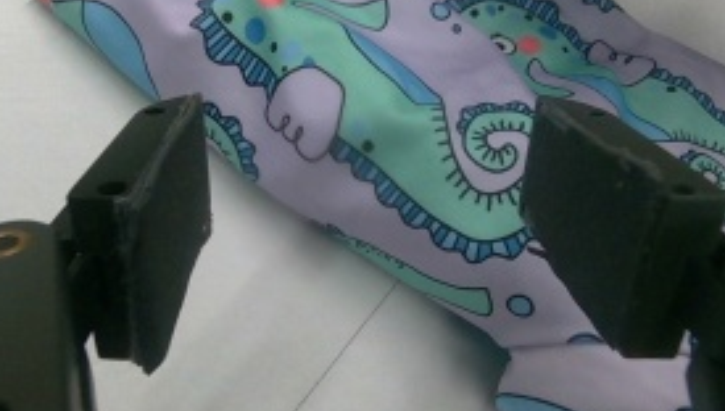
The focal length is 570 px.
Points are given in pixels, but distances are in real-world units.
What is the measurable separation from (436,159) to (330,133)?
27 mm

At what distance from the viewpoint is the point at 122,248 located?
0.244 ft

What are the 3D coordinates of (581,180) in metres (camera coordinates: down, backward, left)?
(-0.004, -0.096, -0.036)

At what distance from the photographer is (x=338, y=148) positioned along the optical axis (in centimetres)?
14.4

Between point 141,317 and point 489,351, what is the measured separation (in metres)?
0.116

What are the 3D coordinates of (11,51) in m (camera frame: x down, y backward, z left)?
(-0.048, -0.170, 0.109)

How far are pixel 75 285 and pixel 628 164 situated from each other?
79mm

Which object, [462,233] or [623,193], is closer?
[623,193]

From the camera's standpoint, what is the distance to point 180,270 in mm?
94

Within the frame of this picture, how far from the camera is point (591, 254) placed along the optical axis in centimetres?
9.3

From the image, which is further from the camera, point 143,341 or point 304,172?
point 304,172

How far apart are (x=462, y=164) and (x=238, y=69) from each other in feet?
0.207

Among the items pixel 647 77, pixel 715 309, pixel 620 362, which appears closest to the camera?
pixel 715 309

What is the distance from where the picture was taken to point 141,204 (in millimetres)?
76

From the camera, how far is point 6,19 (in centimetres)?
17.4

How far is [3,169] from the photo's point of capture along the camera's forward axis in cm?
15.4

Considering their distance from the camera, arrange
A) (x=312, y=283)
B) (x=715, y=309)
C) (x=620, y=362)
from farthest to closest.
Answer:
(x=312, y=283), (x=620, y=362), (x=715, y=309)

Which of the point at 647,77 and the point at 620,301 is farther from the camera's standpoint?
the point at 647,77

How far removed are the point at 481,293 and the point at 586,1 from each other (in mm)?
127

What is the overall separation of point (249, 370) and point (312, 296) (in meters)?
0.027

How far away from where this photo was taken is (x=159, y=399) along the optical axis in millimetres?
140

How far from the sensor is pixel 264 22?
0.146m

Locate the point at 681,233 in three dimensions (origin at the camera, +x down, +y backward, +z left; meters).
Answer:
(0.004, -0.078, -0.042)
